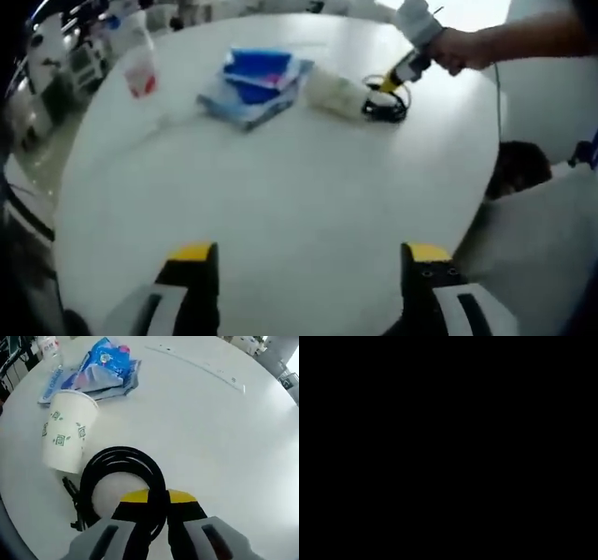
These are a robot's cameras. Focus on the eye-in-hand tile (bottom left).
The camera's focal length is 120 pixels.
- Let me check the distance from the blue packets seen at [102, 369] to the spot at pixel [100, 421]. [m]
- approx. 0.078 m
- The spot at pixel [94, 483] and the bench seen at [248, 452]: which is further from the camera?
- the bench seen at [248, 452]
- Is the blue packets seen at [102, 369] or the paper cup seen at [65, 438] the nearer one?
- the paper cup
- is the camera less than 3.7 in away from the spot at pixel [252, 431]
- no
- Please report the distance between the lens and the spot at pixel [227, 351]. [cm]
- approx. 32.5 cm
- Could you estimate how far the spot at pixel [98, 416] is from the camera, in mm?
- approx. 165 mm
